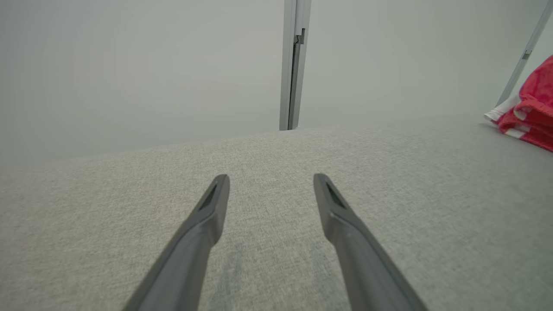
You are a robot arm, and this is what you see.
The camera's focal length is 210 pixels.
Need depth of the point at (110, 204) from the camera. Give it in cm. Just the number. 16.4
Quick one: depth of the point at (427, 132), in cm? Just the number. 31.7
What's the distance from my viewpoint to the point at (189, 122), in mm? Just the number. 530
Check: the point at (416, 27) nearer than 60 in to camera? yep
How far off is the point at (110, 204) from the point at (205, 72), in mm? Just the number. 395
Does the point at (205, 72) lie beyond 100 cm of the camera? nope
